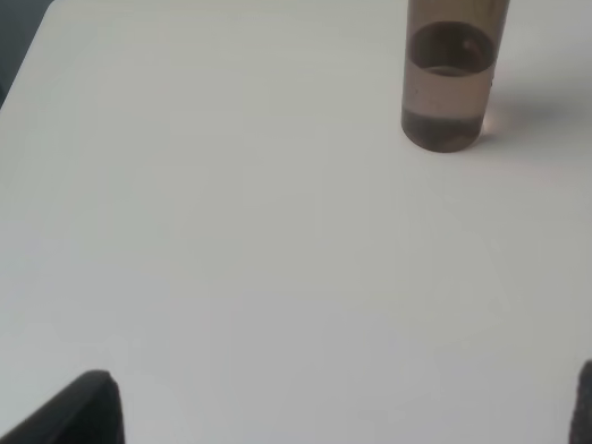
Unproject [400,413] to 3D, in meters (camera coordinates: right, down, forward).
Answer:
(0.056, 0.103, 0.369)

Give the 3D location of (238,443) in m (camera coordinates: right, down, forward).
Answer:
(-0.030, 0.116, 0.363)

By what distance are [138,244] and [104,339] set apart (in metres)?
0.069

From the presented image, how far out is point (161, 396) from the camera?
0.381m

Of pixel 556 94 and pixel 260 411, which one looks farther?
pixel 556 94

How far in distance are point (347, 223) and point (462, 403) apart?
13.7 centimetres

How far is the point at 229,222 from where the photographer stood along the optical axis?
1.495ft

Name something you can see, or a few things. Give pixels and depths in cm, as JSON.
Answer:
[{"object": "bottle", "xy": [451, 57], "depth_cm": 43.1}]

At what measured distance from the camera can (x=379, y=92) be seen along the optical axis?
1.754 feet

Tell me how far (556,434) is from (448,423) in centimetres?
5.5

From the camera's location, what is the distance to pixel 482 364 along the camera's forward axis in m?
0.385

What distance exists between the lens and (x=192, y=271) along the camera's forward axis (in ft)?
1.418

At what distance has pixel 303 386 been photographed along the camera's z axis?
1.250 feet

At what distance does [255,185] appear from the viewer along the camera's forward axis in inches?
18.73

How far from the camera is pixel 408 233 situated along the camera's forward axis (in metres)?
0.444

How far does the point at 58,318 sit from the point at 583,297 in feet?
1.024
